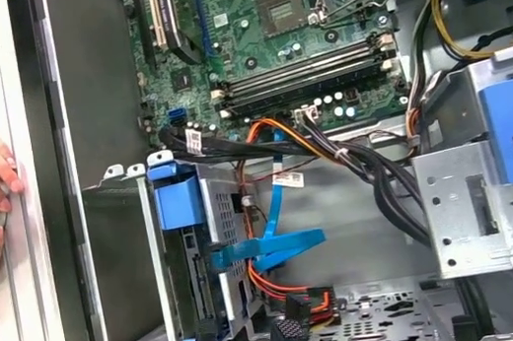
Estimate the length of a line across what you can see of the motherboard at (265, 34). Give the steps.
Actual size ≈ 25.5 cm
Edges: (131, 49), (393, 21)
Apparent size = √((393 - 131)² + (49 - 21)²) = 263 px
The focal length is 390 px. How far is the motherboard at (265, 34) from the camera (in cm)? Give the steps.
Distance = focal length · actual size / apparent size = 390 · 25.5 / 263 = 37.8 cm
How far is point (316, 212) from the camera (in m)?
0.368
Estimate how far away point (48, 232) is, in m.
0.248
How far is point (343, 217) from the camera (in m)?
0.360
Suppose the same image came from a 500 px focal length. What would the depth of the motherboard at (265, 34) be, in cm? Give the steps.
Distance = focal length · actual size / apparent size = 500 · 25.5 / 263 = 48.5 cm
